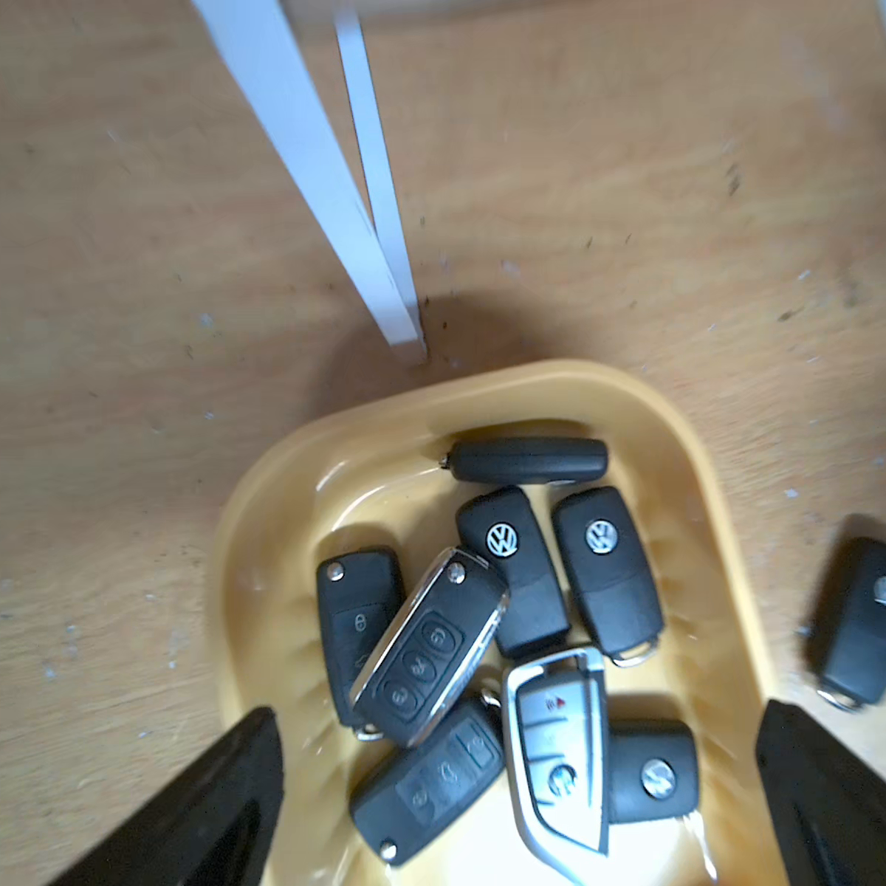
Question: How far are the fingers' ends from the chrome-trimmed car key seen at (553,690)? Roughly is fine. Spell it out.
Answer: ten centimetres

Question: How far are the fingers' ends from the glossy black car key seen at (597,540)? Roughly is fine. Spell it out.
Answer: eleven centimetres

